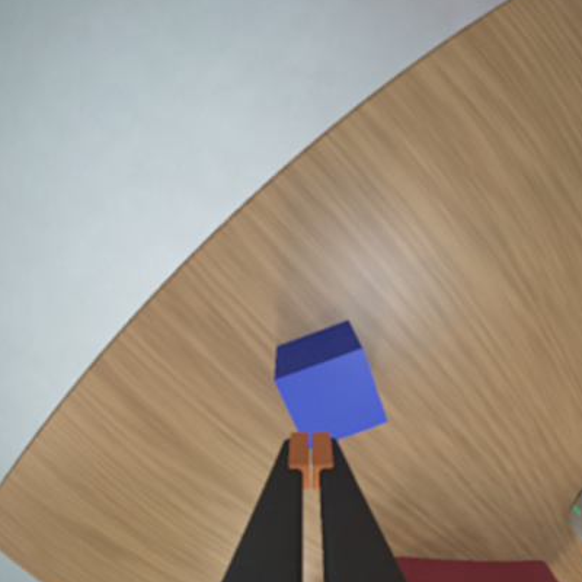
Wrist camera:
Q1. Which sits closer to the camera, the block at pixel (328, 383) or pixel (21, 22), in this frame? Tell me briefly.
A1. The nearer one is the block at pixel (328, 383).

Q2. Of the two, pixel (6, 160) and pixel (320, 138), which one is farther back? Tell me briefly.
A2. Pixel (6, 160) is farther.

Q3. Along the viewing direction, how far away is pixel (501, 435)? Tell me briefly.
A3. Maybe 0.187 m.

